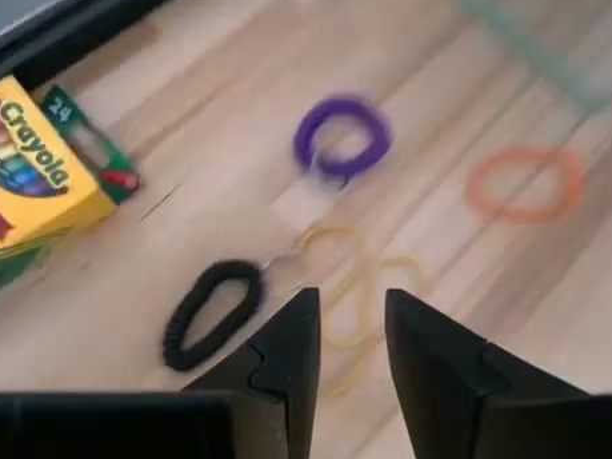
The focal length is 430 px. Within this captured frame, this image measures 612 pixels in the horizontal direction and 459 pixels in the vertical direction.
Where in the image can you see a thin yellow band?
(351,292)

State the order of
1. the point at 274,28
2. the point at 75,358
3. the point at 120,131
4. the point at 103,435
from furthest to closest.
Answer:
the point at 274,28 > the point at 120,131 > the point at 75,358 > the point at 103,435

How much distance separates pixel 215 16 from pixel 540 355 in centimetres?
26.5

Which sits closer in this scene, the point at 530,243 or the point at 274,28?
the point at 530,243

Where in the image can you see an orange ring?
[526, 182]

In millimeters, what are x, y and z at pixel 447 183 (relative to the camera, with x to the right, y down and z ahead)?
(81, -26, 246)

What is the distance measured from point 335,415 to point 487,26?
0.258 m

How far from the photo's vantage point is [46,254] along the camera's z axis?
206 mm

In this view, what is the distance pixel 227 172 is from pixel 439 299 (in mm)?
131

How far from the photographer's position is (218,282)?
0.213 metres

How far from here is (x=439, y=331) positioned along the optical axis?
7.8 cm

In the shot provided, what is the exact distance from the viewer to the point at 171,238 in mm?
219

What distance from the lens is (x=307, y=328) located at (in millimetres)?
82

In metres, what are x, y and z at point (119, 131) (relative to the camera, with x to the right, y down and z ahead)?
(-0.099, -0.052, 0.232)

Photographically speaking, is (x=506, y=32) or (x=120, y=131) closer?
(x=120, y=131)

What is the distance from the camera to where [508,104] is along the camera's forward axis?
0.266m

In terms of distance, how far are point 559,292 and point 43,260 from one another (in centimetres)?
26.9

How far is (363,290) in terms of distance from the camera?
0.732ft

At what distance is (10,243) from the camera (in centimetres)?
18.3
